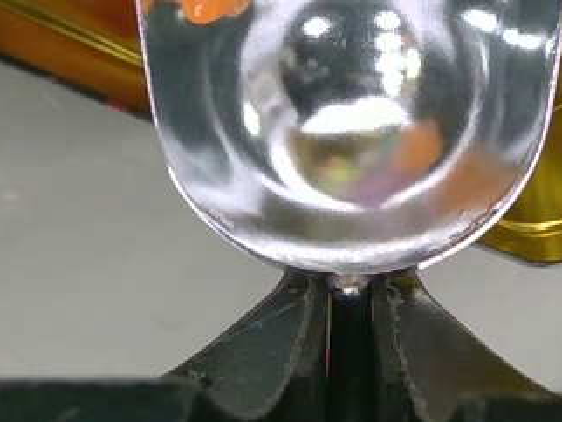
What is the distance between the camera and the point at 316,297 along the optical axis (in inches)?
4.18

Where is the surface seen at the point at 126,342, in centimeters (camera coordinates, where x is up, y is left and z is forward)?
(-3.9, 4.5, 21.3)

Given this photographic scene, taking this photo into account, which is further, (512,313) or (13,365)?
(512,313)

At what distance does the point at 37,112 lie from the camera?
0.523ft

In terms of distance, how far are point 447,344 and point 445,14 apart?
0.145 feet

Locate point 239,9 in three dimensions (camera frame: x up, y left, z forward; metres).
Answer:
(0.027, 0.005, 0.093)

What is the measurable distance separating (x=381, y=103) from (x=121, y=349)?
14.6 centimetres

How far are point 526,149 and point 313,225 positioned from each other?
3.3 cm

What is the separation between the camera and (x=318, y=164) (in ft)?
0.32

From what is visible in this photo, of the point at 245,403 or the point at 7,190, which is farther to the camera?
the point at 7,190

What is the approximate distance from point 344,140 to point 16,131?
0.09m

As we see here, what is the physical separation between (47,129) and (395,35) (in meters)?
0.10

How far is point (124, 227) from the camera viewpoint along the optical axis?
0.614 ft

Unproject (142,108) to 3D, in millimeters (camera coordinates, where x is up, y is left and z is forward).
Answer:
(23, 30, 155)

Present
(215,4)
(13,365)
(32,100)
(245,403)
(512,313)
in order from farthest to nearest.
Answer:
(512,313), (13,365), (32,100), (215,4), (245,403)

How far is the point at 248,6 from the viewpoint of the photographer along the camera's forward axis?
0.303 ft

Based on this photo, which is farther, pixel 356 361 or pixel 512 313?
pixel 512 313

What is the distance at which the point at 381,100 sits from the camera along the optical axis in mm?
93

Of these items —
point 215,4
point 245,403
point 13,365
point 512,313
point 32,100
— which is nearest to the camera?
point 245,403

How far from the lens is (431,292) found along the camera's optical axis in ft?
0.84

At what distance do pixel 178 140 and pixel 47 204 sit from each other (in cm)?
8.5

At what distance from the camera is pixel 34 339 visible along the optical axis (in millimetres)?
199

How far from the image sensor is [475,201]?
98 millimetres
